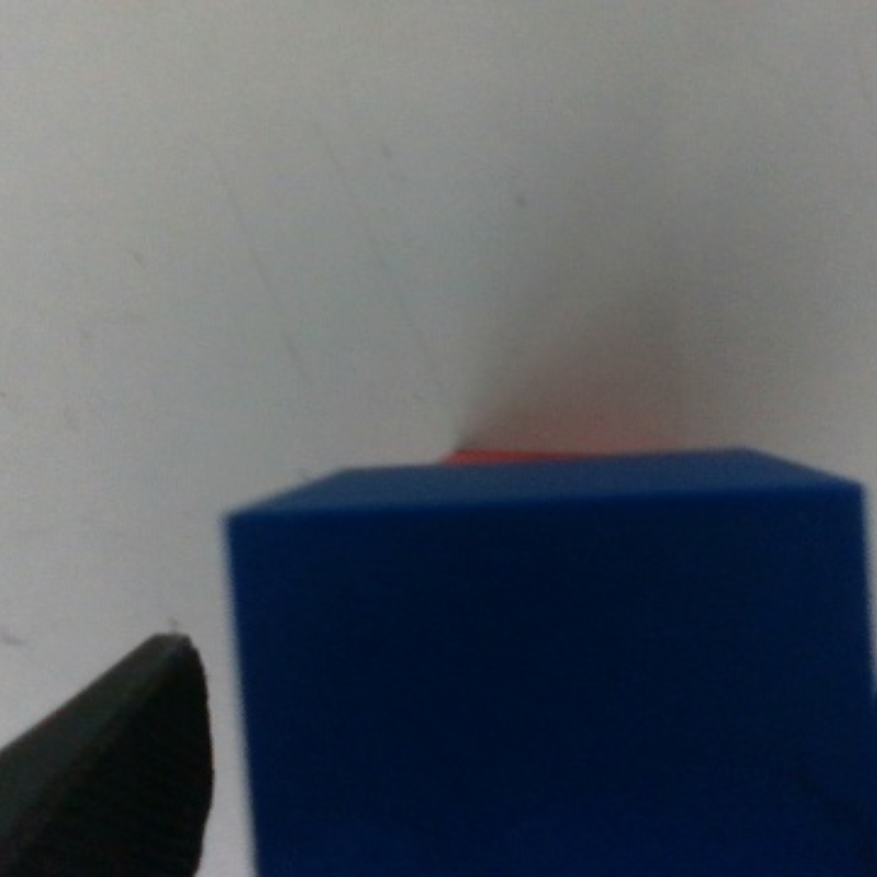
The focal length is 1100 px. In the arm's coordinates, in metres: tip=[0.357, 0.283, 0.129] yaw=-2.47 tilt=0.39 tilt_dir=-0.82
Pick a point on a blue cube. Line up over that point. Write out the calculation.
Blue cube: at (559, 658)
Going straight down, the gripper lands at: (522, 741)
Error right in the picture ≈ 0.005 m
Error up in the picture ≈ 0.009 m
Picture right, in the arm's axes = (cos(yaw), sin(yaw)) = (cos(-2.47), sin(-2.47)) = (-0.783, -0.622)
Picture up, in the arm's axes = (-sin(yaw), cos(yaw)) = (0.622, -0.783)
Move = error right · picture right + error up · picture up = 0.005 · (-0.783, -0.622) + 0.009 · (0.622, -0.783) = (0.002, -0.010) m
New position = tip + move = (0.357, 0.283) + (0.002, -0.010) = (0.359, 0.273) m
Distance to move = √(0.002² + (-0.010)²) = 0.010 m
Lined up before moving (within 0.02 m)? 0.010 < 0.02, so yes
